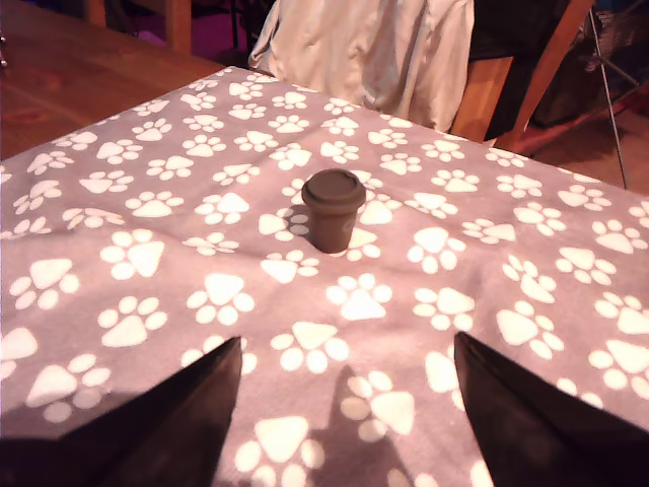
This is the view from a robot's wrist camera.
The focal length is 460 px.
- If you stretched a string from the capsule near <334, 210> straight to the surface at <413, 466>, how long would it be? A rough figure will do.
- 5 inches
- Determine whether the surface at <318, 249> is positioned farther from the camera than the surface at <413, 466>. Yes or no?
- yes
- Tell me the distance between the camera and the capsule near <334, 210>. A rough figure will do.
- 9 inches
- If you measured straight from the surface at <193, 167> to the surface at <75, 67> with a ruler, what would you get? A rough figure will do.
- 10 inches
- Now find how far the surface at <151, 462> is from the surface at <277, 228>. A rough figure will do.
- 8 inches
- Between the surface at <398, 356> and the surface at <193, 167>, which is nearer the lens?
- the surface at <398, 356>
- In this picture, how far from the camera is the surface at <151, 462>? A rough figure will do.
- 3 inches
